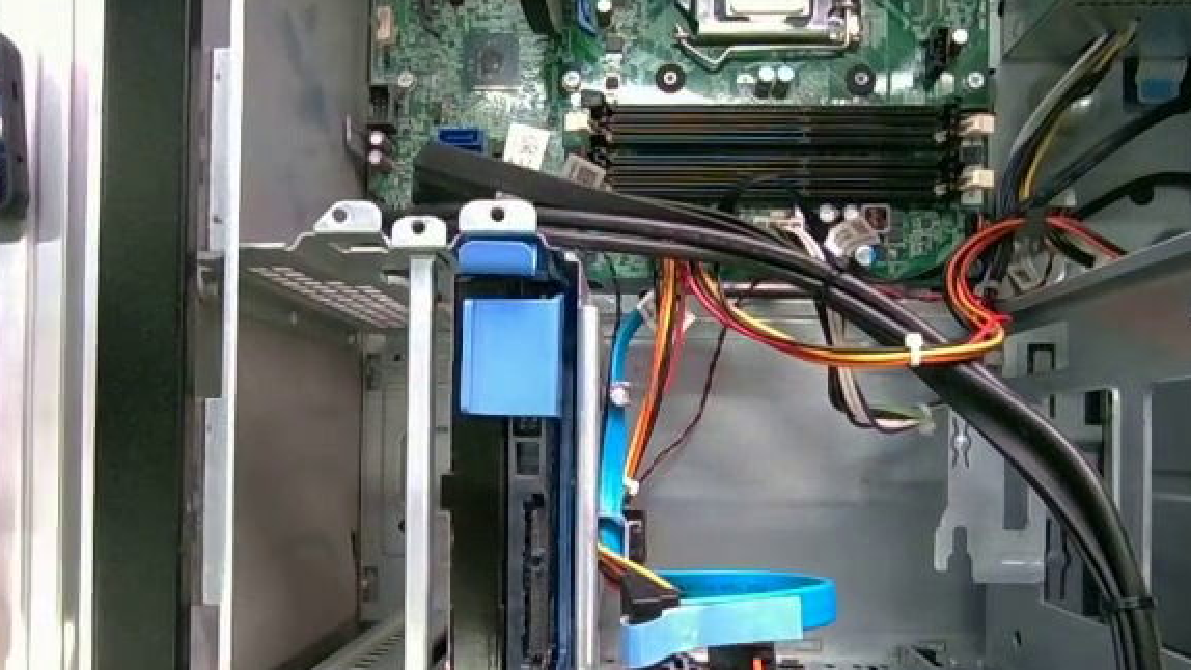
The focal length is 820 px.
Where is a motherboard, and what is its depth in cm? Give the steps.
Pixel: (758, 69)
Edge pixels: (372, 104), (986, 104)
Span in the image = 986 - 372 = 614 px
Actual span: about 24.1 cm
Distance = focal length * actual span / span in the image = 820 * 24.1 / 614 = 32.2 cm
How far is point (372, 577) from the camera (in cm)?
33.9
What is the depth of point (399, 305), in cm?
27.5
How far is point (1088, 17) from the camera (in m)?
0.296
